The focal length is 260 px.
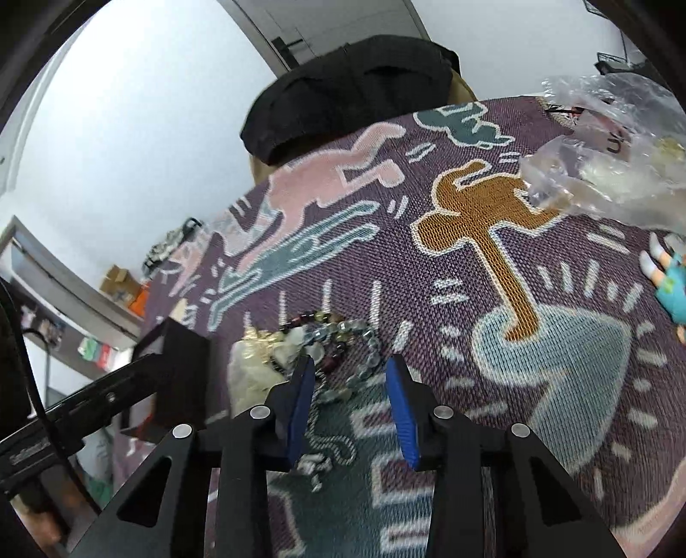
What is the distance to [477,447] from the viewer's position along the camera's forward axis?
0.060m

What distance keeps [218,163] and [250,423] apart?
174.1 cm

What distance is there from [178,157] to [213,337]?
1.628 metres

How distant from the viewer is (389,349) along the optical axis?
0.170 meters

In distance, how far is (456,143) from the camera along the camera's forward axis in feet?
0.822

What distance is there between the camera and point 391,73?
35.7cm

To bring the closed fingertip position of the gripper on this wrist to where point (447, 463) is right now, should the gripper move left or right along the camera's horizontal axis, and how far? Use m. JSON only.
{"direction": "right", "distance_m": 0.026}

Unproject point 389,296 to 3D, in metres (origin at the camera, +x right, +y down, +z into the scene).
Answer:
(0.031, 0.001, 0.192)

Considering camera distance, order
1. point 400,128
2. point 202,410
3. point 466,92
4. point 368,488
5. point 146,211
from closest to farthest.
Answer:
point 368,488, point 202,410, point 400,128, point 466,92, point 146,211

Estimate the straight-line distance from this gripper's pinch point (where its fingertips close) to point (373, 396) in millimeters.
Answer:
42

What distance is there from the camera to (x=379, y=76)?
0.367 m

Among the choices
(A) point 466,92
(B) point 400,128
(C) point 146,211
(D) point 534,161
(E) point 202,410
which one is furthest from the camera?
(C) point 146,211

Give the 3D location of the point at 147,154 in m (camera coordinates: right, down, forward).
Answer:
(-1.288, -0.911, 1.155)

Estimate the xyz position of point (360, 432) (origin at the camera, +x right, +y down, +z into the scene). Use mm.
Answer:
(8, 84, 147)

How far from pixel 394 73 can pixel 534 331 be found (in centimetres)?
48.8

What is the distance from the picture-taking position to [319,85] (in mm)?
408

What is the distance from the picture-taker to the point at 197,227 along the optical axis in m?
1.609

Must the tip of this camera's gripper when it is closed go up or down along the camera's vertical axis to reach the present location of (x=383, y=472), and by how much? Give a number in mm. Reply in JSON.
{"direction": "down", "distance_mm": 65}

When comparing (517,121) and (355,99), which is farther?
(355,99)

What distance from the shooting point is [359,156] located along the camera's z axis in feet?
1.005

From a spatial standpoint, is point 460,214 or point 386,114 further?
point 386,114

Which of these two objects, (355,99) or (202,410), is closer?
(202,410)

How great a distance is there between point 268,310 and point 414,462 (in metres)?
0.207

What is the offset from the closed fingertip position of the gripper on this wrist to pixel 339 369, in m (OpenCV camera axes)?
(-0.006, 0.015, 0.049)

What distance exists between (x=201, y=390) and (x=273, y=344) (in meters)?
0.106

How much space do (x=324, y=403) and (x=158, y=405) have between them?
146 millimetres

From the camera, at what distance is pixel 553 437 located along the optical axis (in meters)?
0.093
